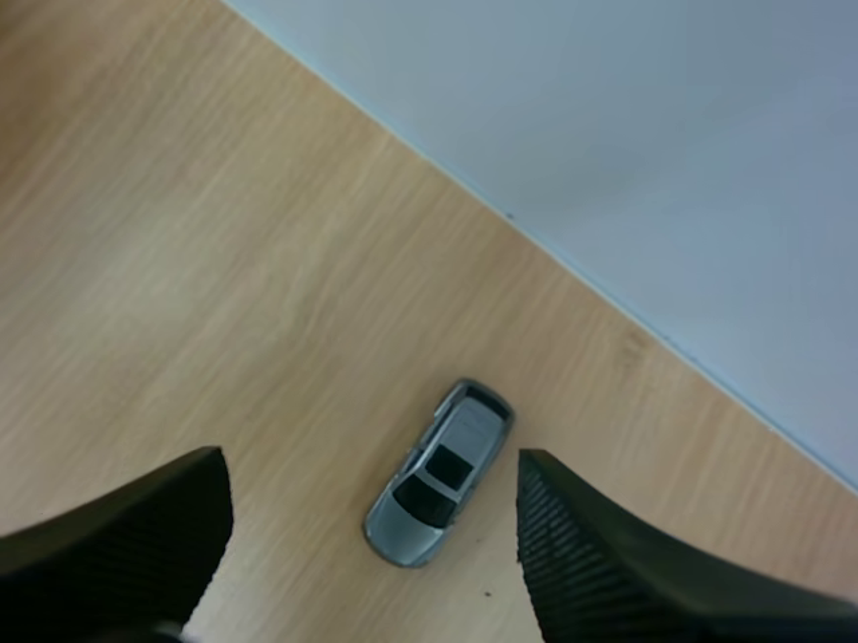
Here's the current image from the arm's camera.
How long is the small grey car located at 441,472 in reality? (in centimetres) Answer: About 6.5 centimetres.
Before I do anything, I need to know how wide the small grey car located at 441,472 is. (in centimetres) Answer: About 2.4 centimetres.
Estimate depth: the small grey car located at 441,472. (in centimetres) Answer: About 16.8 centimetres.
